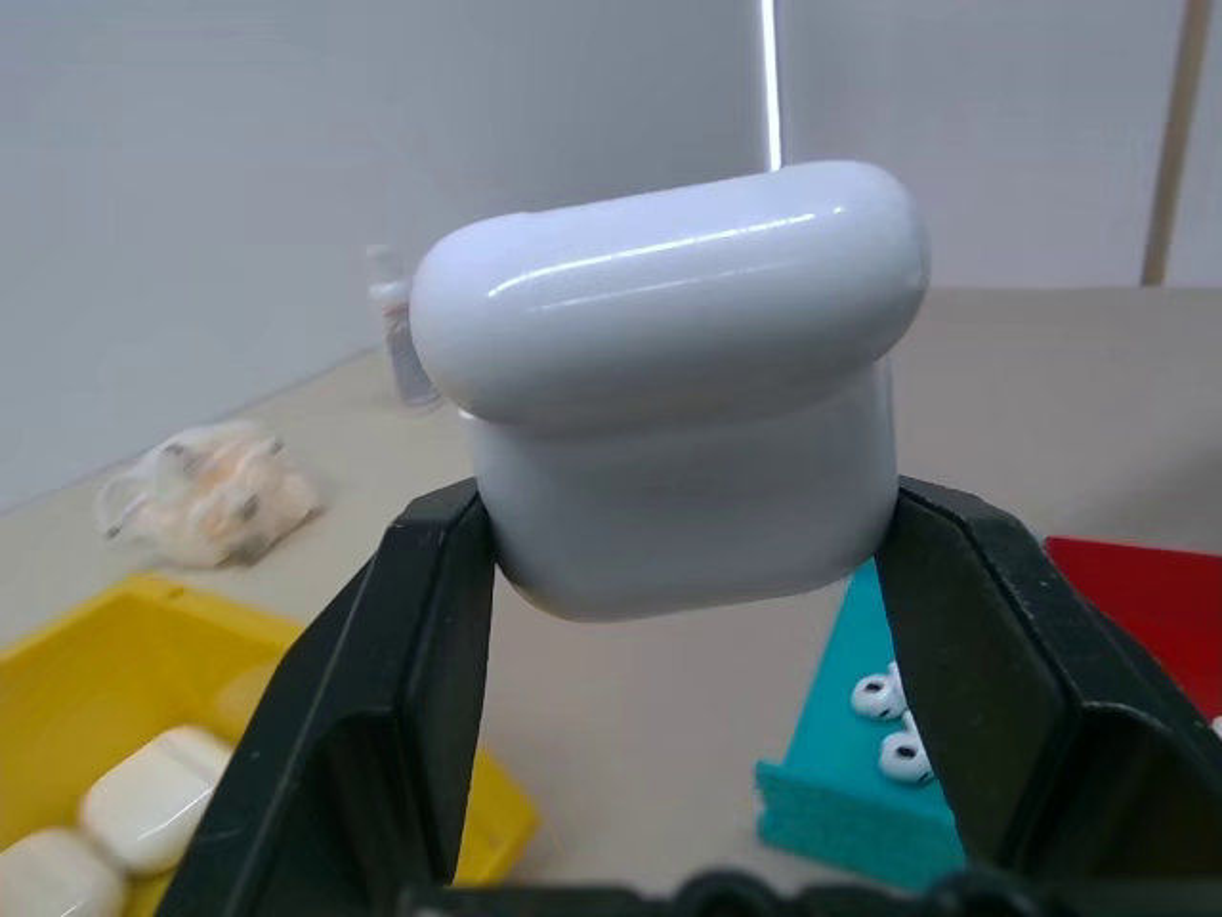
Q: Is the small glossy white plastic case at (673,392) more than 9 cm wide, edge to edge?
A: no
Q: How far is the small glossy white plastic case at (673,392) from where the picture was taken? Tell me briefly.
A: From the lens, the small glossy white plastic case at (673,392) is about 7.2 cm away.
